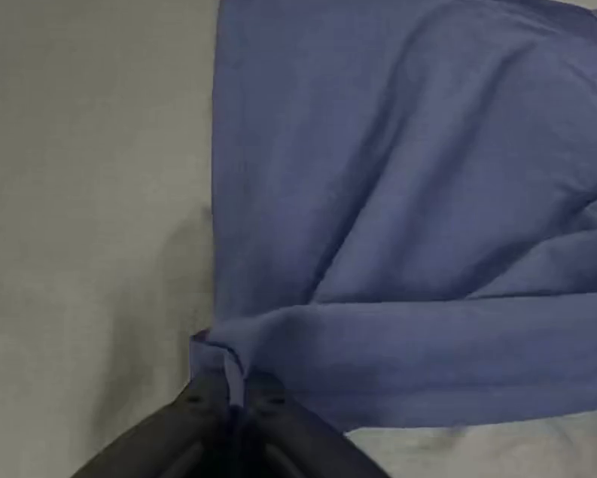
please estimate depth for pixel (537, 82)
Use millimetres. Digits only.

290

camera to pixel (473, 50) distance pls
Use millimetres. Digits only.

296

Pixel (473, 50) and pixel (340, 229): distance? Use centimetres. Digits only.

19.8

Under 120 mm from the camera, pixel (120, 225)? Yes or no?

no

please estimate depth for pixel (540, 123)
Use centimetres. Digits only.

26.9

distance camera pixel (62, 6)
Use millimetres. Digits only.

321

